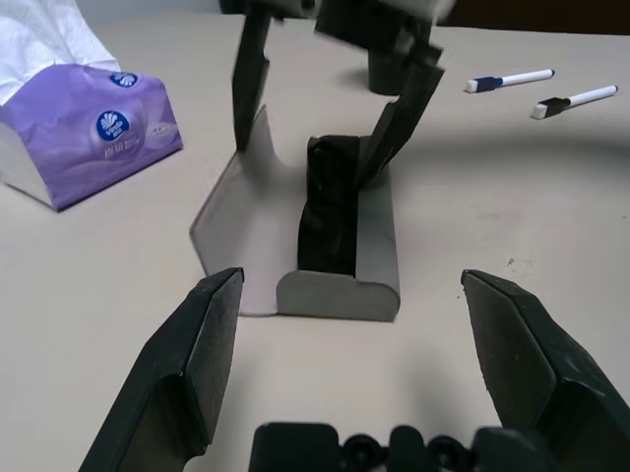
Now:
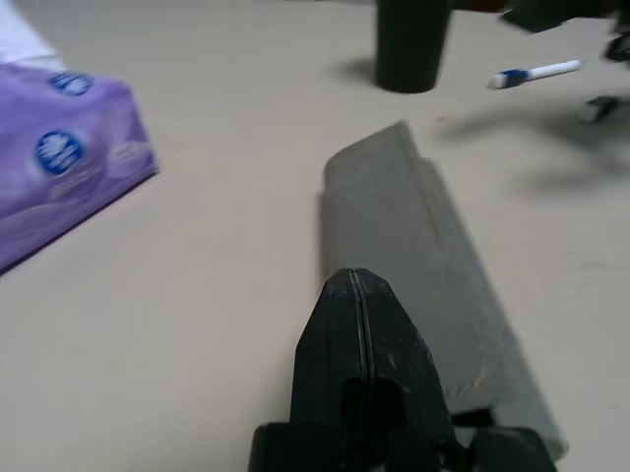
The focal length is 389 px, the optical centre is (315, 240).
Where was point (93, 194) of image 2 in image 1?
[133, 158]
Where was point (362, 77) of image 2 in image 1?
[359, 83]
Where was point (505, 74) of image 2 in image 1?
[477, 81]
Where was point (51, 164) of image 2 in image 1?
[106, 133]
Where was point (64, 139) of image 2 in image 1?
[116, 116]
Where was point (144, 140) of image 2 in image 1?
[173, 122]
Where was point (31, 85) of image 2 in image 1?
[98, 78]
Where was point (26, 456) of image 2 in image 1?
[80, 298]
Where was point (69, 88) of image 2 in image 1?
[122, 82]
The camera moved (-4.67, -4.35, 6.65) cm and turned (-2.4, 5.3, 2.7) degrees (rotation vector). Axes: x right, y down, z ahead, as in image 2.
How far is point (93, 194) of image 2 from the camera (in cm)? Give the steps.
Same point in image 1: (133, 158)
Lens distortion: small
Without the rotation = (133, 158) rotated by (2.4, -5.3, -2.7) degrees = (81, 146)
Shift in y = 146 - 194 = -48 px
Pixels from centre = 146 - 240 = -94 px
Depth = (focal length × move down - pixels from centre × move ahead) / shift = (389 × (-4.35) - (-94) × 6.65) / (-48) = (-1692.15 - (-625.1)) / (-48) = -1067.05 / (-48) = 22.2 cm
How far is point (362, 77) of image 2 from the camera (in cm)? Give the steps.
Same point in image 1: (359, 83)
Lens distortion: small
Without the rotation = (359, 83) rotated by (2.4, -5.3, -2.7) degrees = (315, 64)
Shift in x = 315 - 362 = -47 px
Pixels from centre = 315 - 315 = 0 px
Depth = (focal length × move right - pixels from centre × move ahead) / shift = (389 × (-4.67) - 0 × 6.65) / (-47) = (-1816.63 - 0) / (-47) = -1816.63 / (-47) = 38.7 cm
